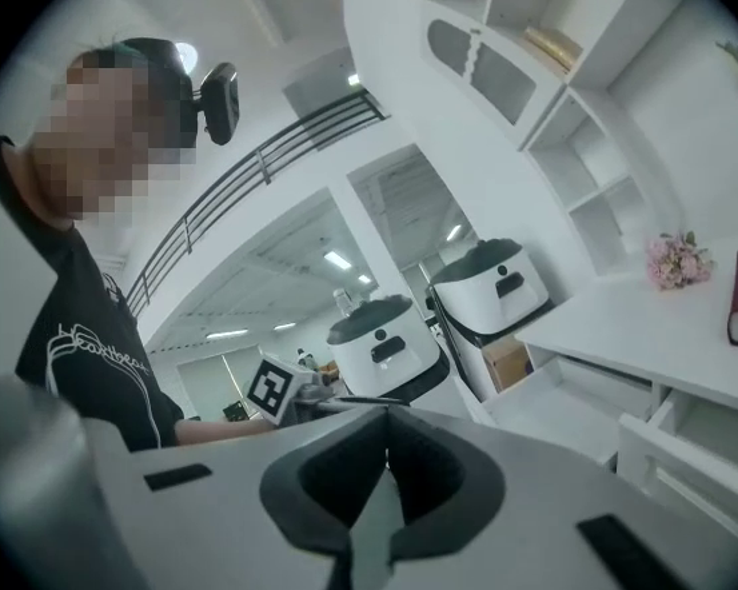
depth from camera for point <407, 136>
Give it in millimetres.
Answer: 1748
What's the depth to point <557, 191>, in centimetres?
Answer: 45.3
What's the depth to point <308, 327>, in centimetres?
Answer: 532.0
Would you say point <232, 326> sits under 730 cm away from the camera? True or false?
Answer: true
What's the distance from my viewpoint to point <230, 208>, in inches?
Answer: 89.9
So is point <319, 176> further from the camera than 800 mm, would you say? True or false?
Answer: true
